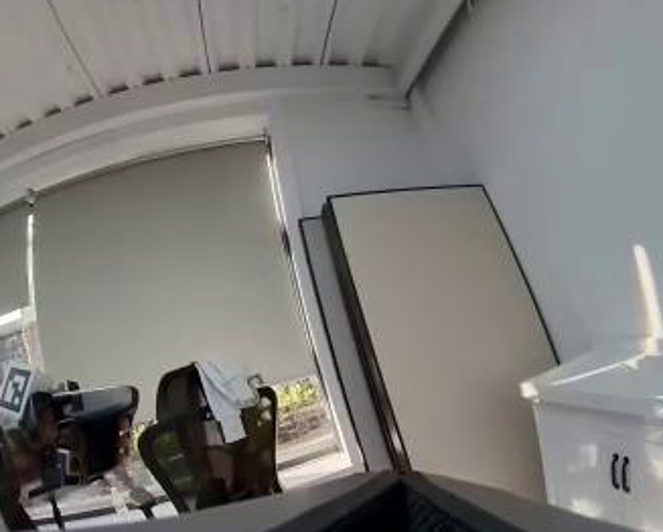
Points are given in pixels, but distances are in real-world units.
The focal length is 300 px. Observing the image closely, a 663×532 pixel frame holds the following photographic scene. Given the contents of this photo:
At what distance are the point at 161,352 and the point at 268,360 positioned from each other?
0.646 m

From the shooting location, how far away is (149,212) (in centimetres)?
196.5

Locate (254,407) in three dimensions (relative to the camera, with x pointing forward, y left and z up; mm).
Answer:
(1067, 300, -501)

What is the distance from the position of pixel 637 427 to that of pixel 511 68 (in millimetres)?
1658

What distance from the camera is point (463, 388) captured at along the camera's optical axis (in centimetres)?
113.3

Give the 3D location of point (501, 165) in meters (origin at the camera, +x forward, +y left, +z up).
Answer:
(1.481, -0.881, 0.577)

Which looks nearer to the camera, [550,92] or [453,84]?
[550,92]

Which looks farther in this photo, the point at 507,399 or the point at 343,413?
the point at 343,413

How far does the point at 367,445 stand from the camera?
137.5cm

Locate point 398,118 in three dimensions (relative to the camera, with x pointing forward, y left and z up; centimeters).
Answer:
(216.9, -44.4, 108.8)

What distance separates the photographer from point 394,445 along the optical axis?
1153mm

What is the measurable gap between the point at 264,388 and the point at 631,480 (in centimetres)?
128.9

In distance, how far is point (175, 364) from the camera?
1.743 meters

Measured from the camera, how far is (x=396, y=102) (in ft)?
7.247

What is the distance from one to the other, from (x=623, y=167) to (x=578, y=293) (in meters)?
0.579

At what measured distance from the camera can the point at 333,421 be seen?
5.580ft

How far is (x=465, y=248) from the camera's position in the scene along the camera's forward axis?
1439 mm

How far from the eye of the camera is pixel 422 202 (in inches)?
60.75

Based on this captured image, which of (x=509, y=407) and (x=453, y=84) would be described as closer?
(x=509, y=407)

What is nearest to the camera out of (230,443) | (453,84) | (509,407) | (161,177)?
(230,443)

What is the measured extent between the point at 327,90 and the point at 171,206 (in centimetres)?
126.5

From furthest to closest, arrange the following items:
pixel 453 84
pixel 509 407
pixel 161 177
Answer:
pixel 161 177, pixel 453 84, pixel 509 407

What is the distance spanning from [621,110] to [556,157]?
363 millimetres
